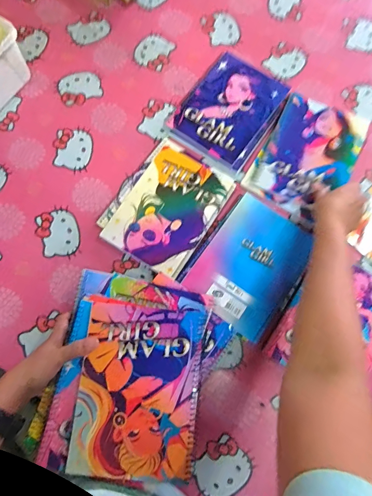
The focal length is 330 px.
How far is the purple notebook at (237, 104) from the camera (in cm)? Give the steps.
Edges: (254, 67), (201, 150)
Physical size ≈ 18.2 cm
Apparent size = √((254 − 201)² + (150 − 67)²) = 98 px
Depth = focal length × physical size / apparent size = 330 × 18.2 / 98 = 61.3 cm
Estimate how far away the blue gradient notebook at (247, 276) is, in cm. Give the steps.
Edges: (288, 219), (221, 317)
Physical size ≈ 19.1 cm
Apparent size = √((288 − 221)² + (317 − 219)²) = 119 px
Depth = focal length × physical size / apparent size = 330 × 19.1 / 119 = 53.0 cm
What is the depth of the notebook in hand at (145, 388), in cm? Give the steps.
Edges: (148, 306), (127, 479)
Physical size ≈ 21.6 cm
Apparent size = √((148 − 127)² + (479 − 306)²) = 174 px
Depth = focal length × physical size / apparent size = 330 × 21.6 / 174 = 41.0 cm
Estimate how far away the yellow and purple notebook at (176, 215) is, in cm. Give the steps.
Edges: (197, 158), (133, 257)
Physical size ≈ 20.1 cm
Apparent size = √((197 − 133)² + (257 − 158)²) = 118 px
Depth = focal length × physical size / apparent size = 330 × 20.1 / 118 = 56.2 cm
